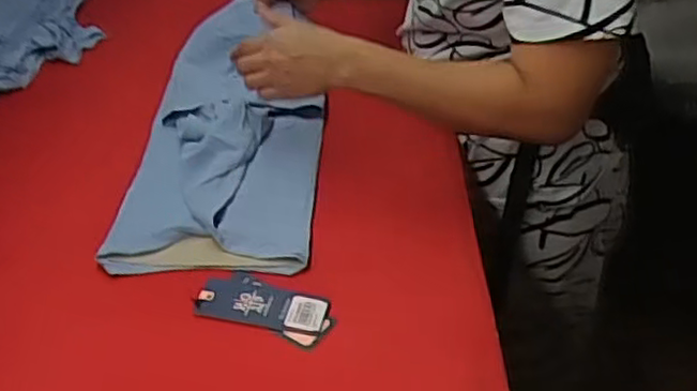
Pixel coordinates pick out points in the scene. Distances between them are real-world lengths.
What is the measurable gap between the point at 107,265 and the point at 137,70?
426 millimetres

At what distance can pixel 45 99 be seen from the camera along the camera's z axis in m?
1.021

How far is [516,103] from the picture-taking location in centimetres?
72.4

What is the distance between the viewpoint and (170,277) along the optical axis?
27.92 inches

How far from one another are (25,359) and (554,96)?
0.545m

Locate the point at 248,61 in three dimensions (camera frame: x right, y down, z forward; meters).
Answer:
(-0.109, -0.147, 0.808)

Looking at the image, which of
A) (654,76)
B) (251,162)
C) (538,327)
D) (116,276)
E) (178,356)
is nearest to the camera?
(178,356)

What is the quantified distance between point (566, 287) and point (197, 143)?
52.6cm

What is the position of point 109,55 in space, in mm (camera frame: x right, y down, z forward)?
(-354, -208, 1091)

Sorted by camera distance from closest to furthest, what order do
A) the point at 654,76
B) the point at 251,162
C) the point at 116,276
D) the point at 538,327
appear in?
1. the point at 116,276
2. the point at 251,162
3. the point at 538,327
4. the point at 654,76

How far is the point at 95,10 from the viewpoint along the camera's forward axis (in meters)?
1.175

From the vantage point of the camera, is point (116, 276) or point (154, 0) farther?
point (154, 0)

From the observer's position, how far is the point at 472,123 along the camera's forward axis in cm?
75.0

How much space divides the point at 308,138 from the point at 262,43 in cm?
13.9

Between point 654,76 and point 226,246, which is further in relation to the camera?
point 654,76

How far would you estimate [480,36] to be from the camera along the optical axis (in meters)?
0.794

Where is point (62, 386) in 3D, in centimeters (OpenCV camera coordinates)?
(-24.0, 16.0, 61.6)

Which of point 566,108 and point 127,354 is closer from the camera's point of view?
point 127,354

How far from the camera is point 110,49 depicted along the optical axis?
1.098m

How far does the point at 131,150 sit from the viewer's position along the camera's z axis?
928mm

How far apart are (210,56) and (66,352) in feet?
1.539

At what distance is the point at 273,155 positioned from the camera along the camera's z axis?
0.852m

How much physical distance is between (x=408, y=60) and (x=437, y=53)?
12.8 centimetres
